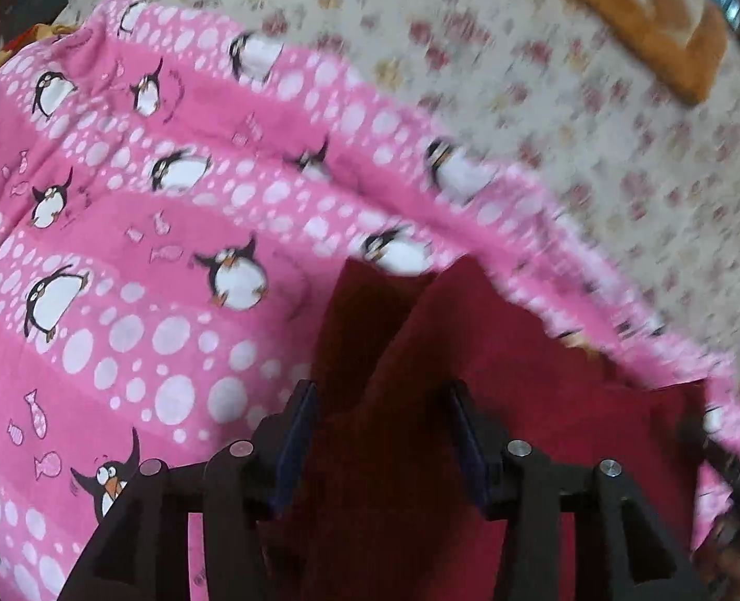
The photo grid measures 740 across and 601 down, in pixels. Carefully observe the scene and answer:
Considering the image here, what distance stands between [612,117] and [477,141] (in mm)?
172

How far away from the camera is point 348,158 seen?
224 millimetres

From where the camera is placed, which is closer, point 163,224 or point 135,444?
point 135,444

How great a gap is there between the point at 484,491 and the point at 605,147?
1.087ft

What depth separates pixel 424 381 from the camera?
125mm

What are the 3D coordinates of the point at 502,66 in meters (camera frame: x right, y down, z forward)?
(0.111, -0.203, 0.204)

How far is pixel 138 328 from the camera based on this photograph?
5.06 inches

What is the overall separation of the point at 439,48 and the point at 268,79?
142mm

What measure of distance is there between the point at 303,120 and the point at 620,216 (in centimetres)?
30.8

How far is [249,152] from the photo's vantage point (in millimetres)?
228

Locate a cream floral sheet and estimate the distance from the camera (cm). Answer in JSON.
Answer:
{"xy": [592, 112], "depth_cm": 21.8}

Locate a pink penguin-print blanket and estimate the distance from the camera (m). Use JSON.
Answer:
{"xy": [124, 268], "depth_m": 0.141}

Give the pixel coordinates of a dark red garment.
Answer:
[436,450]

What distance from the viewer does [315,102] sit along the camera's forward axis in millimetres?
204

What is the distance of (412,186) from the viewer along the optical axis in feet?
0.74

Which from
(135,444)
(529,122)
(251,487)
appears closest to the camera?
(251,487)

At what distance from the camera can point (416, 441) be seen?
4.65 inches

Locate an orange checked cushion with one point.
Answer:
[644, 24]

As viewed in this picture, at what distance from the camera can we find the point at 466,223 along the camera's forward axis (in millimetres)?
237

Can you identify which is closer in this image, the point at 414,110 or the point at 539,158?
the point at 414,110

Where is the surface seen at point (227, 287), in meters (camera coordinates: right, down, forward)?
(-0.078, -0.007, 0.164)
